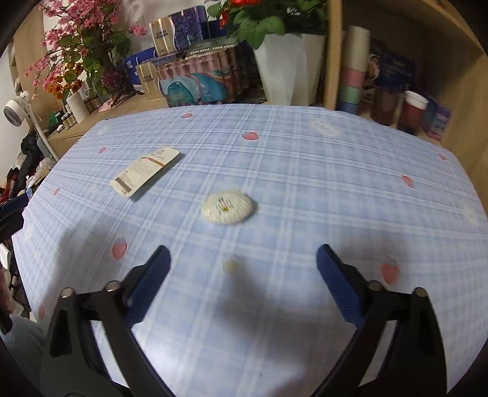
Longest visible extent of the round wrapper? About 5.7 centimetres
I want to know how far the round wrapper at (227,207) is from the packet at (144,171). About 14.8 centimetres
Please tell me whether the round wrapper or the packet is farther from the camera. The packet
